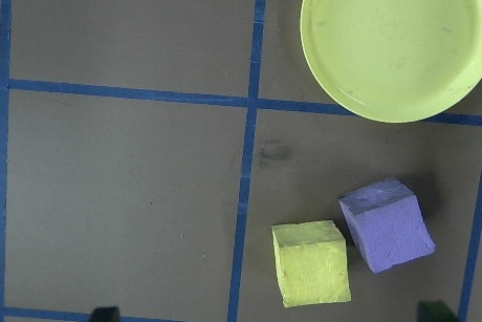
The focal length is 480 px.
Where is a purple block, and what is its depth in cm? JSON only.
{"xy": [384, 215], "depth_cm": 42.5}
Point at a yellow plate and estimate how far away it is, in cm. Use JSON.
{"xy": [401, 7], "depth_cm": 45.9}
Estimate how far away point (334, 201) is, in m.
0.489
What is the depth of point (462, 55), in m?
0.460
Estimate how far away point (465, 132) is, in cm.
47.8
